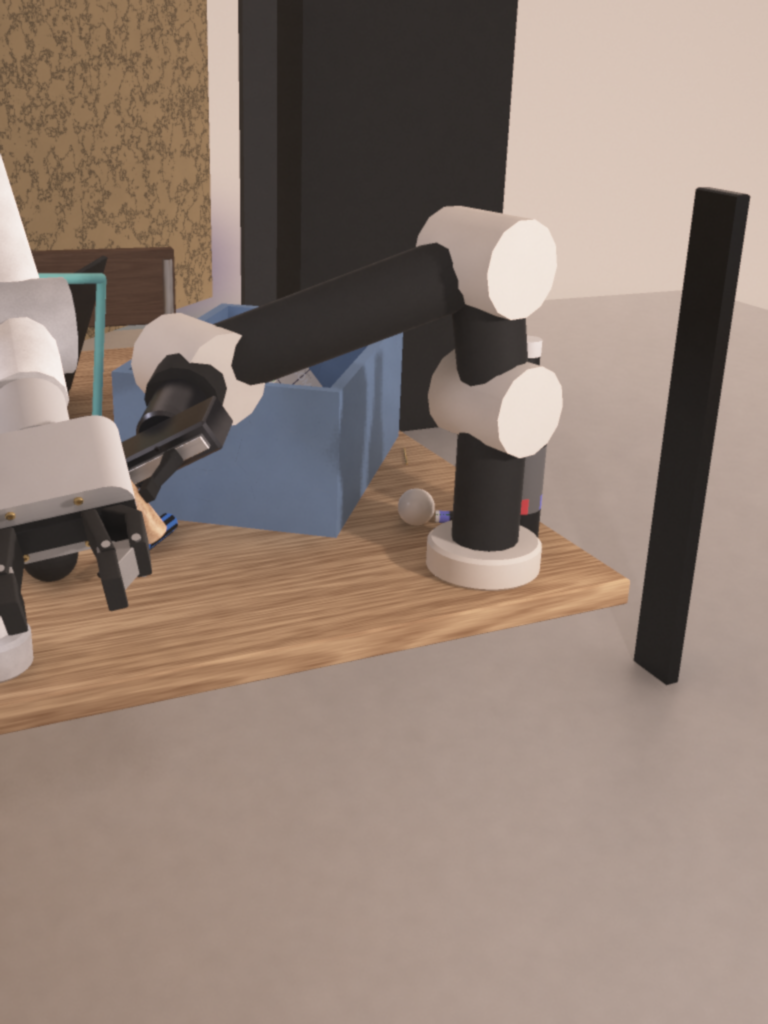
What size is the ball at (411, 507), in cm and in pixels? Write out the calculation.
Physical size ≈ 4.1 cm
Edges: (398, 507), (434, 507)
Apparent size = 434 − 398 = 36 px
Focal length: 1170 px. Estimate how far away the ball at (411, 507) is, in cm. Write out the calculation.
Depth = focal length × physical size / apparent size = 1170 × 4.1 / 36 = 133.2 cm
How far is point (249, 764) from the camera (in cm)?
240.9
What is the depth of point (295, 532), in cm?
132.5
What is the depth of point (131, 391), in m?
1.30
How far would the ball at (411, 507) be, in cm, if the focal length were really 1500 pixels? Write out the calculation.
Depth = focal length × physical size / apparent size = 1500 × 4.1 / 36 = 170.8 cm
